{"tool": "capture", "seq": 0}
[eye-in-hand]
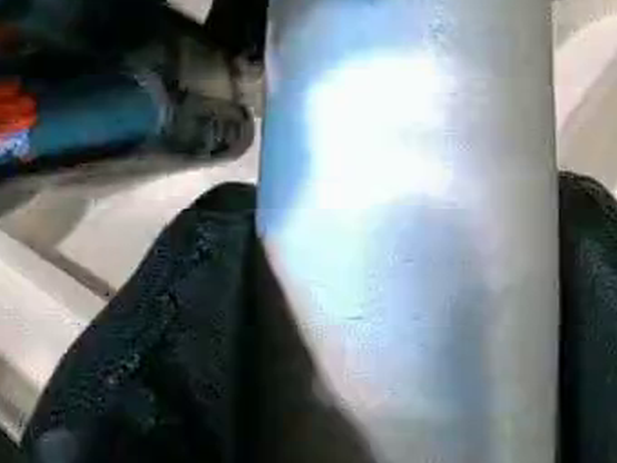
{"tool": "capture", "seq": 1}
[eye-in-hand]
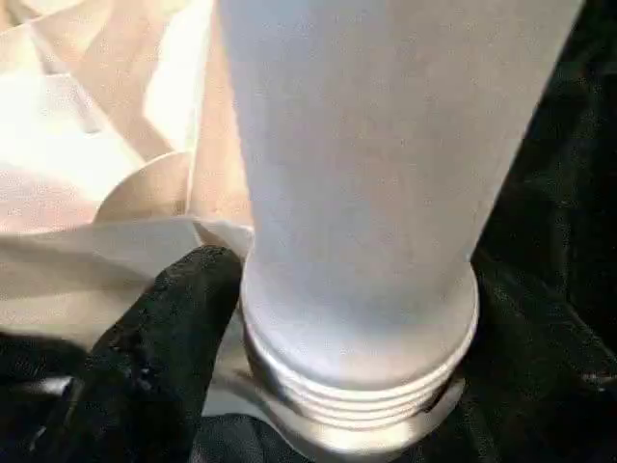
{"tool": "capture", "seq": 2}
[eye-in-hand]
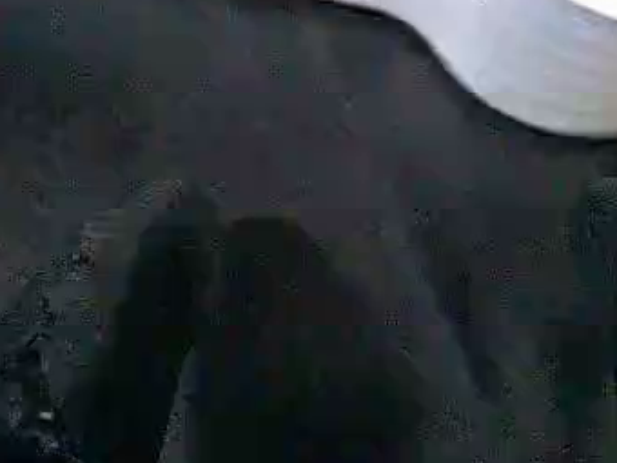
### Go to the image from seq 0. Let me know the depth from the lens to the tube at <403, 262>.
8.5 centimetres

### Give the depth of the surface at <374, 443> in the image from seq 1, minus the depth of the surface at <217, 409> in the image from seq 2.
-2.9 centimetres

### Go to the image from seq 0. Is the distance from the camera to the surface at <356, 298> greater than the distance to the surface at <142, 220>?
no

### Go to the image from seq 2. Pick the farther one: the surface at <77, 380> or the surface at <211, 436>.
the surface at <211, 436>

